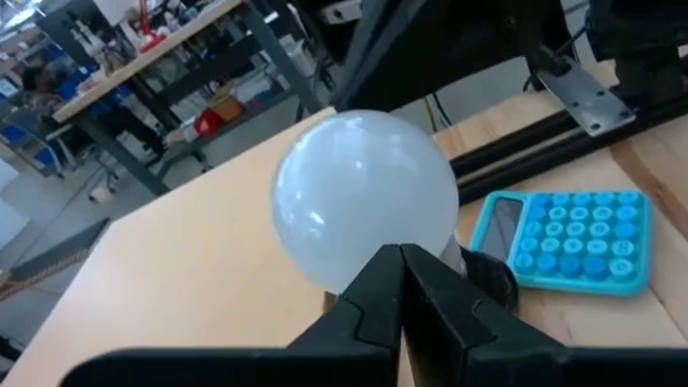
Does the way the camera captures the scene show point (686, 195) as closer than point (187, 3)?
Yes

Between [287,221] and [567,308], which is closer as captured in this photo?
[287,221]

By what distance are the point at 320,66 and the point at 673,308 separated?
8.398 ft

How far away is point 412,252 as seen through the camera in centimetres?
9.8

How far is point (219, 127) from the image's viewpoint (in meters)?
2.63

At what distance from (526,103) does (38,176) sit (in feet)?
21.02

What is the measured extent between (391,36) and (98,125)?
2.73m

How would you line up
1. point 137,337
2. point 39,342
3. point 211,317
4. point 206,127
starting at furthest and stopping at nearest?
point 206,127
point 39,342
point 137,337
point 211,317

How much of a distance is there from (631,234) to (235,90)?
2449mm

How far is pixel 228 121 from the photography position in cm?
259.8

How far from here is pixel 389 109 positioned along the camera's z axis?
14.6 centimetres

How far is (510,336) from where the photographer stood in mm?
60

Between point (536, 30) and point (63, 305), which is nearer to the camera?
point (536, 30)

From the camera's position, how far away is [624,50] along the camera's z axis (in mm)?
405

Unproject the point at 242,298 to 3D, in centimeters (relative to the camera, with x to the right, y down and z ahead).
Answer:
(-14.5, 15.1, 61.0)

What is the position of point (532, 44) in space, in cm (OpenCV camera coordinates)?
(7.3, -5.7, 15.6)

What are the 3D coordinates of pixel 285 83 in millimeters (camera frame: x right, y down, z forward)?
(-340, -644, 2445)

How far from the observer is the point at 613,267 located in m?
0.33

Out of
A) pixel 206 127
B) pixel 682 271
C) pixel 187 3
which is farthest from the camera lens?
pixel 206 127

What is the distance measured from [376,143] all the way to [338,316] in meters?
0.07

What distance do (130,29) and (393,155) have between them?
8.146ft

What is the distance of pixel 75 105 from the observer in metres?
2.24

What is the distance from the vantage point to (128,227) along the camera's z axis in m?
1.08
